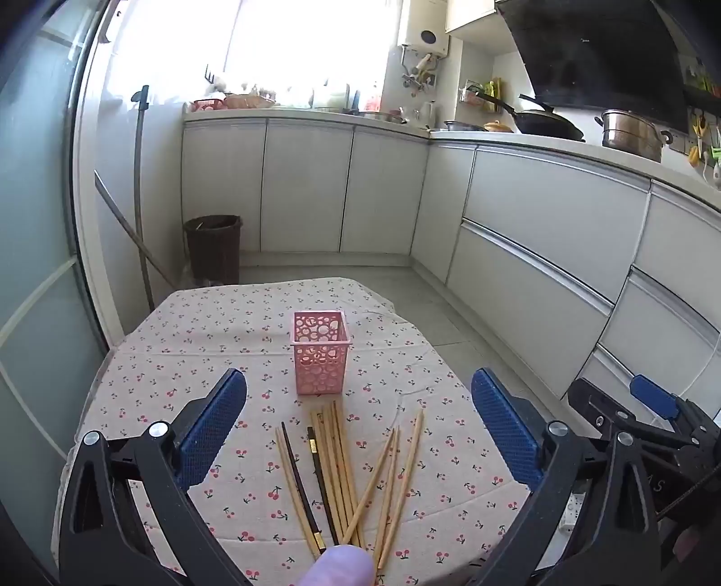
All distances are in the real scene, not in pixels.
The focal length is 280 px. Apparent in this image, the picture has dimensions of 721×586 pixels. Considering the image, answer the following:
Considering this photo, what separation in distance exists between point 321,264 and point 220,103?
99.5 cm

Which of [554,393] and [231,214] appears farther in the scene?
[231,214]

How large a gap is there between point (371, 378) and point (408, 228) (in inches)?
45.59

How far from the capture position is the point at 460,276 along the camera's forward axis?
1.112 metres

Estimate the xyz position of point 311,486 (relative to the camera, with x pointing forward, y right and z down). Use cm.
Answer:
(25.5, -5.4, 21.4)

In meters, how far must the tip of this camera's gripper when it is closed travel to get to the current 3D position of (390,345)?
0.389

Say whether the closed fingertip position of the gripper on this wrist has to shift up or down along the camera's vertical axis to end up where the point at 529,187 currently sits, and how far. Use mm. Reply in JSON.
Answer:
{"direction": "up", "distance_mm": 372}

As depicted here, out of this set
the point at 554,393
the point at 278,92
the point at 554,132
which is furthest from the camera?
the point at 278,92

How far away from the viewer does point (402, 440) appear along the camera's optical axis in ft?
1.074

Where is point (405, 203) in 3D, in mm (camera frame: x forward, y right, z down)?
(1376, 237, -473)

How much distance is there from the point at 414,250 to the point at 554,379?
3.324ft

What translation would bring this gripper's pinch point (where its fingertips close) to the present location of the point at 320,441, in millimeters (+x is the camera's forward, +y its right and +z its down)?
(179, -49, 147)

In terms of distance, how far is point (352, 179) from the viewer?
124.2 centimetres

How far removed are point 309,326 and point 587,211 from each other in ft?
2.394

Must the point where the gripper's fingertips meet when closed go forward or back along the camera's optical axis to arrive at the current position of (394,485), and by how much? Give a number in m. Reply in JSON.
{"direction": "forward", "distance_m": 0.136}

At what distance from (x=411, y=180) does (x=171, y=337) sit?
49.97 inches

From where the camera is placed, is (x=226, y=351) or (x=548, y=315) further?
(x=548, y=315)

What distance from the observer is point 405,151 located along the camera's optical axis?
1235mm

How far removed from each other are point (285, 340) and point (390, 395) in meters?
0.208

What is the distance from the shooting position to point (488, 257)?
0.939 m

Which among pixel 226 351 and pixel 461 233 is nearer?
pixel 226 351

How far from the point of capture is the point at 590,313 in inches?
21.10

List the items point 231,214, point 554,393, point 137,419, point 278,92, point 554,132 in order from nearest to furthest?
point 137,419, point 554,393, point 554,132, point 231,214, point 278,92

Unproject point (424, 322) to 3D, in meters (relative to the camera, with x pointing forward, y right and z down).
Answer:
(1.097, 0.258, 0.112)

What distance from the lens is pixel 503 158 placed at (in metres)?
0.802

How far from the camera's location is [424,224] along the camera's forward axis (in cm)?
136.7

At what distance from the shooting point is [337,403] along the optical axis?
36.6 cm
